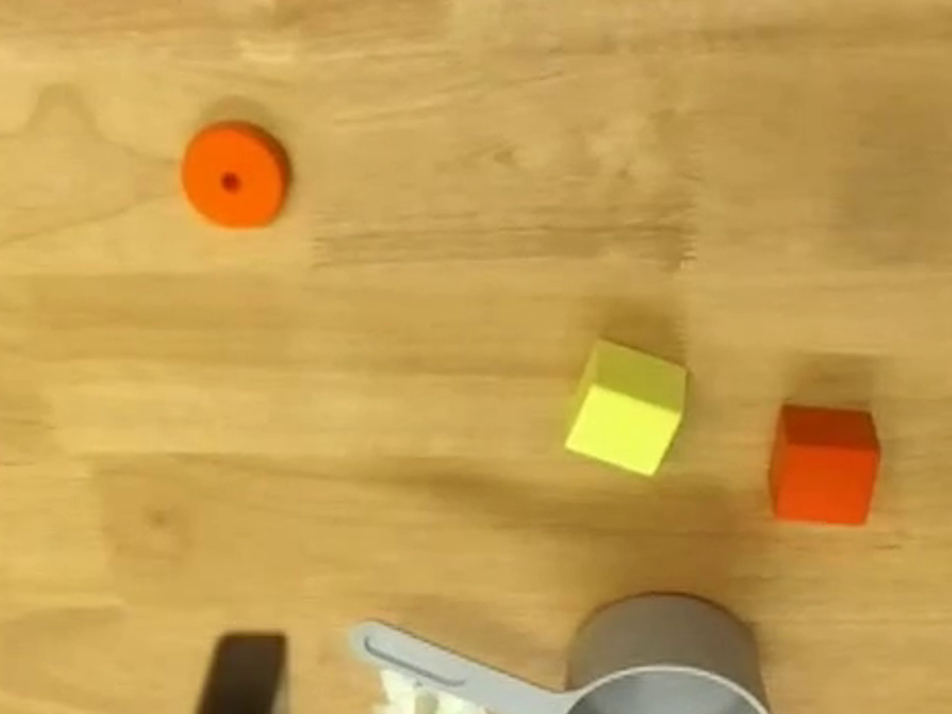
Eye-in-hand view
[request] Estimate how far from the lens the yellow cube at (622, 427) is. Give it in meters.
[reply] Approx. 0.533 m.
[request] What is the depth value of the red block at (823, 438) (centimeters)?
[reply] Approx. 53.3 cm.
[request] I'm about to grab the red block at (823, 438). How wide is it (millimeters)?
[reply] Approx. 36 mm.
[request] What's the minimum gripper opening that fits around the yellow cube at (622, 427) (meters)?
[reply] Approx. 0.038 m.
